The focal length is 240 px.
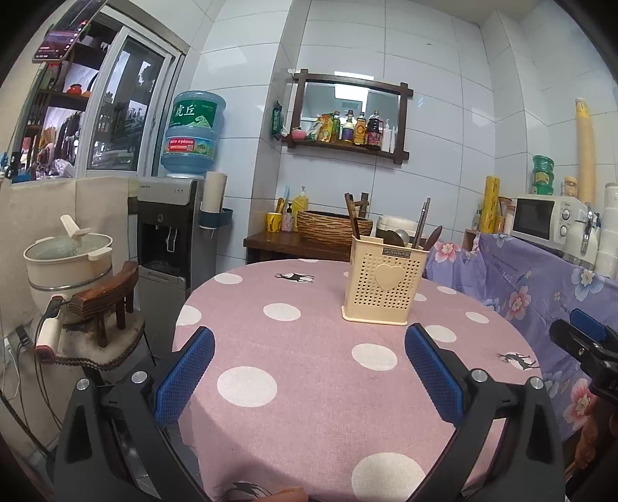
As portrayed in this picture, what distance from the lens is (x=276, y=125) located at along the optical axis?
108.4 cm

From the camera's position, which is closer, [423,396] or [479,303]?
[423,396]

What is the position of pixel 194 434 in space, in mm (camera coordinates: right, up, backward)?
(-109, -166, -158)

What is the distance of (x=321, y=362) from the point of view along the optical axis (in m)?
0.308

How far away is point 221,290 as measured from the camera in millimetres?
485

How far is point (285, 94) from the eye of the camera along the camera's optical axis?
1181mm

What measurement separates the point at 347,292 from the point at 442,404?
37.8 centimetres

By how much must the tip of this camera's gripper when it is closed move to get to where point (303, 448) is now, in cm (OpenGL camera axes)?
(-0.6, -14.2, -3.8)

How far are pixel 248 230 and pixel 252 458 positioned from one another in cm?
104.8

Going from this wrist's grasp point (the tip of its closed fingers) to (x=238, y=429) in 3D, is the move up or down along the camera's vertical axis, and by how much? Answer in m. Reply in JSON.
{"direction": "down", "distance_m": 0.130}

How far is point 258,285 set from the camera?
1.800ft

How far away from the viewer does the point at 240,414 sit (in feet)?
0.653

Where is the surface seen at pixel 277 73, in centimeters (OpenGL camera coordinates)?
(-17.1, 99.4, -97.1)

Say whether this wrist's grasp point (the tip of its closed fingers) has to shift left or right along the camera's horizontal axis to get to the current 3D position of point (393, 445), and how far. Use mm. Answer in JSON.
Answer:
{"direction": "right", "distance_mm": 84}

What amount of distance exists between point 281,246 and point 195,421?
2.945 feet

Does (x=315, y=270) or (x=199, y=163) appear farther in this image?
(x=199, y=163)

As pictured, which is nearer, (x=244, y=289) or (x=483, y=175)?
(x=244, y=289)

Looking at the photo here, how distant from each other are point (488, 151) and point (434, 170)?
1.660ft

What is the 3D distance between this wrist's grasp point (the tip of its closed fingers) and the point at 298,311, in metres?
0.325

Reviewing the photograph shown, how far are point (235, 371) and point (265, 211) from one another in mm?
1146

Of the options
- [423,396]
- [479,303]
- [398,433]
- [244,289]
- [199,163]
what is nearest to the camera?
[398,433]

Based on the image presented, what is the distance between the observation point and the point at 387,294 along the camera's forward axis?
421 millimetres

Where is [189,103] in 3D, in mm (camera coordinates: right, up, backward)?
(-509, 662, -750)

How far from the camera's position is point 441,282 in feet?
3.034

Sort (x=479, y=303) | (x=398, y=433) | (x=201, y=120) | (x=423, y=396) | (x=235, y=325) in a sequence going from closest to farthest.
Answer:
(x=398, y=433)
(x=423, y=396)
(x=235, y=325)
(x=479, y=303)
(x=201, y=120)

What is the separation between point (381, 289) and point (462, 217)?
132.2cm

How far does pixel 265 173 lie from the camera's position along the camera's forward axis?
47.06 inches
